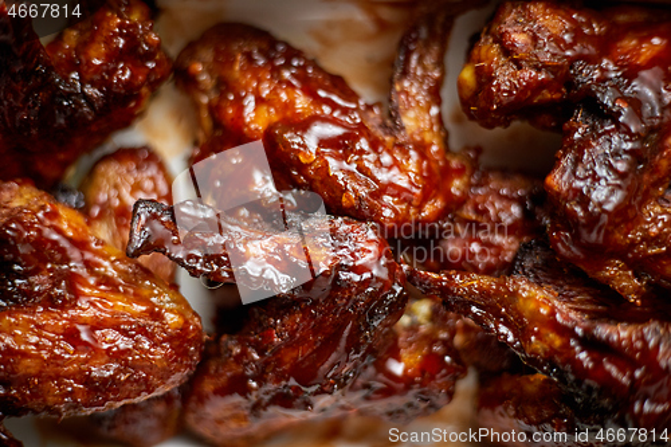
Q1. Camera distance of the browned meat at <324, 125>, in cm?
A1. 25.0cm

